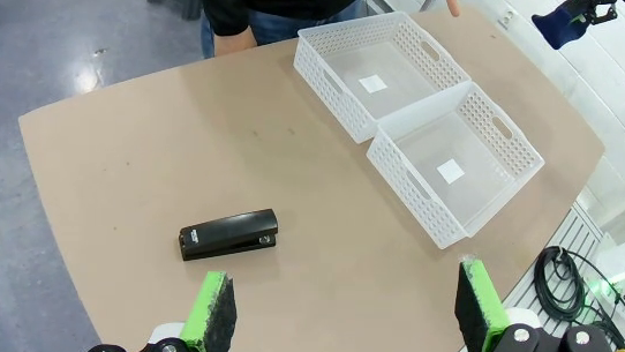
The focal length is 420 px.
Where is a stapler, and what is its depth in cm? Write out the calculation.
Pixel: (228, 233)
Opposite edges: (179, 243), (276, 226)
Apparent span = sqrt((276 - 179)^2 + (243 - 226)^2) = 98 px
Real span: about 11.6 cm
Distance from the camera = focal length * real span / apparent span = 420 * 11.6 / 98 = 49.7 cm
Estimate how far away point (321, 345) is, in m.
0.47
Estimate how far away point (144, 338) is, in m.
0.40
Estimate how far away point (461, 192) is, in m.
0.70
